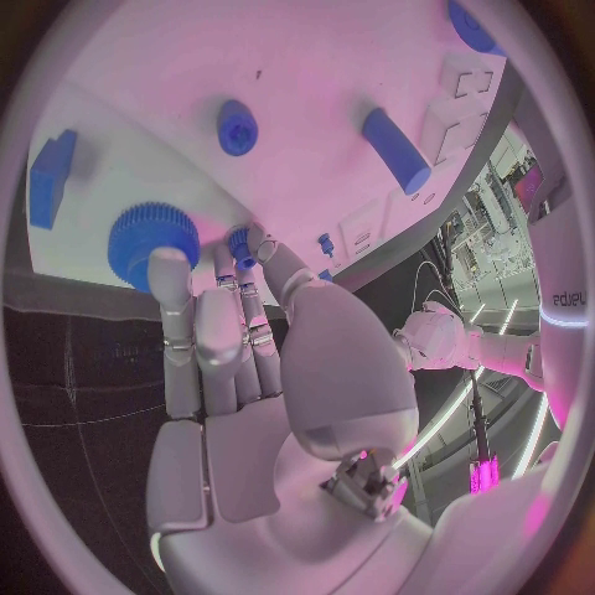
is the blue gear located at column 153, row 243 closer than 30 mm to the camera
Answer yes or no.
No
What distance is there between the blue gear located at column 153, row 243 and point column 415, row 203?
292 mm
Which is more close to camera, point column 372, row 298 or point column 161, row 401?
Point column 161, row 401
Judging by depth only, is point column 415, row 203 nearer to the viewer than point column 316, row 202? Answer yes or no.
No
